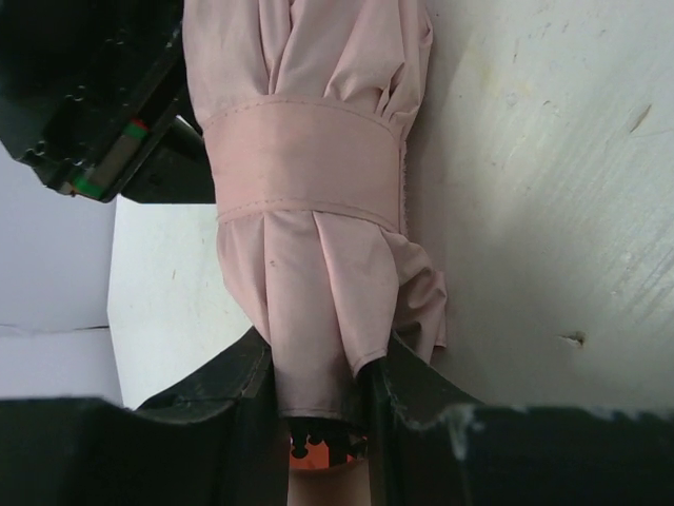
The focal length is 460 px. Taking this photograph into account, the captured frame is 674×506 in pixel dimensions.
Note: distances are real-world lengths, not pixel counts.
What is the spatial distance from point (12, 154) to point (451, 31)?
0.137 meters

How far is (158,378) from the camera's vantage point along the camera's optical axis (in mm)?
512

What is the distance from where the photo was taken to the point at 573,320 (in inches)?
4.18

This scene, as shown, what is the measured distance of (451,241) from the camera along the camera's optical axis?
139 mm

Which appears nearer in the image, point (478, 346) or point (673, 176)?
point (673, 176)

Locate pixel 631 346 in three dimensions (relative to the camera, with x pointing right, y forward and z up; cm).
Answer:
(6.3, 9.6, -2.0)

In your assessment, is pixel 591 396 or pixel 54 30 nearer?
pixel 591 396

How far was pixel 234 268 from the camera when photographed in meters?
0.117

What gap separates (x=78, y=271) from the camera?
81.9cm

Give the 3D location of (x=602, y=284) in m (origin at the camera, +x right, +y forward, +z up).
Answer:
(0.060, 0.100, -0.007)

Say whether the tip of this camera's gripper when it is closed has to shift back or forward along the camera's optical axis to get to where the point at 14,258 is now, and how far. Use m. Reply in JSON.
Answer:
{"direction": "forward", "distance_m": 0.600}

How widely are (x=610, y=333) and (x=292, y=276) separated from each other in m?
0.073

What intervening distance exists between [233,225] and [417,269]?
52mm

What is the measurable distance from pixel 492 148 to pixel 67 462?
0.119 metres

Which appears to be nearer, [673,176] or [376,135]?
[673,176]

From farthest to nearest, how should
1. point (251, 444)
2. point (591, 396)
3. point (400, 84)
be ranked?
point (400, 84) > point (591, 396) > point (251, 444)

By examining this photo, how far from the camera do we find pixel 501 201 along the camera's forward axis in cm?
12.3

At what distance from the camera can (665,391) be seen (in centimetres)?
9.0

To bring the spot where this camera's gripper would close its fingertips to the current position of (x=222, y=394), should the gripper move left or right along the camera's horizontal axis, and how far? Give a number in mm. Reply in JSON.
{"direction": "left", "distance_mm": 17}

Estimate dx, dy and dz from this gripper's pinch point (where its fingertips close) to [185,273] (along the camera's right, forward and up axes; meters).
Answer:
(-0.129, 0.250, 0.001)

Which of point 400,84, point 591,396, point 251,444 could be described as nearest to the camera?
point 251,444

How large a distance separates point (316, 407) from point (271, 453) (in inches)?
0.56

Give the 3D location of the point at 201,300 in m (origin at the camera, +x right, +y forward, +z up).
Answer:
(-0.107, 0.364, -0.038)

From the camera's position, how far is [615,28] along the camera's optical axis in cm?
9.7

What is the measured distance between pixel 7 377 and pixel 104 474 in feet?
2.974

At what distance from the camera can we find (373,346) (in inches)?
3.94

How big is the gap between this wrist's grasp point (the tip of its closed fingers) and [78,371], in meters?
0.820
